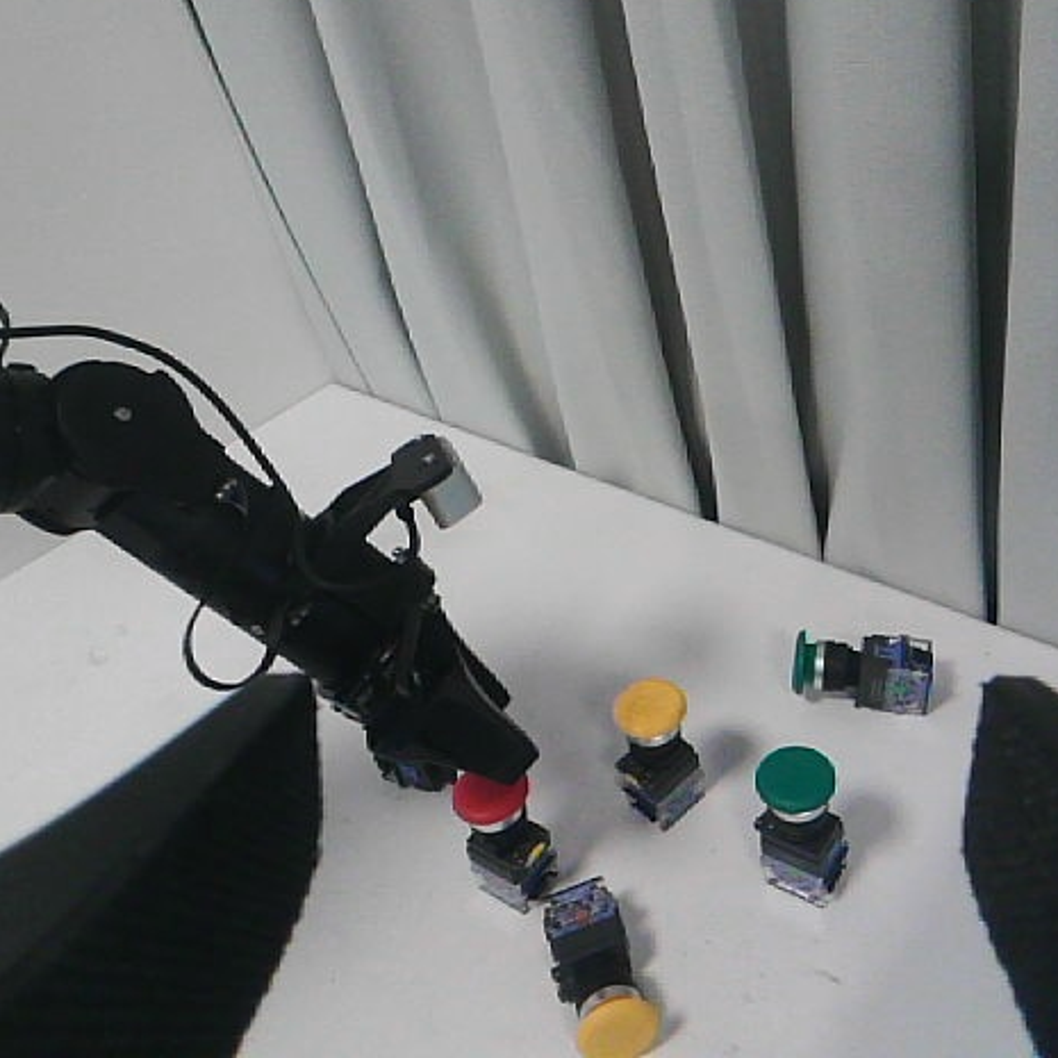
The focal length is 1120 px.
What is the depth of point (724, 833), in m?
0.595
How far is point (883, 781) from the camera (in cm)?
60.8
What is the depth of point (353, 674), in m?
0.483
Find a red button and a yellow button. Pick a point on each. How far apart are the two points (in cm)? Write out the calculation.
Red button: at (485, 802), depth ≈ 53.9 cm
Yellow button: at (654, 704), depth ≈ 57.0 cm
Difference in the image plane ≈ 9.1 cm
Depth difference = 57.0 - 53.9 = 3.1 cm
Straight-line distance = √(difference in the image plane² + depth difference²) = √(9.1² + 3.1²) = 9.6 cm
